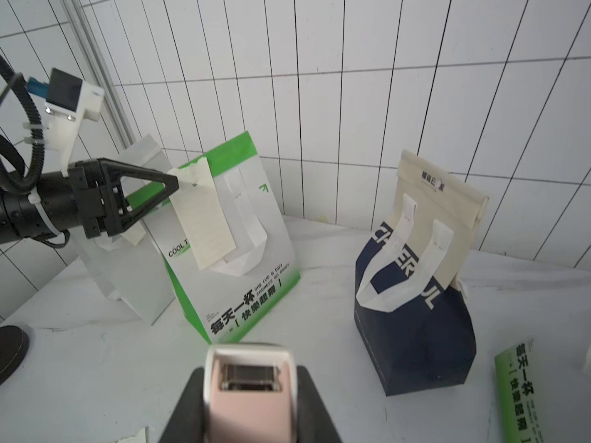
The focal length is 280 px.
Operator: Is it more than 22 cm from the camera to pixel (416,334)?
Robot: yes
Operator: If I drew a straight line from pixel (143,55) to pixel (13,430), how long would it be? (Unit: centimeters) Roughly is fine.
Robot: 70 cm
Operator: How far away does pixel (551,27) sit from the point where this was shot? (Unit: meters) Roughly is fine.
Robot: 0.40 m
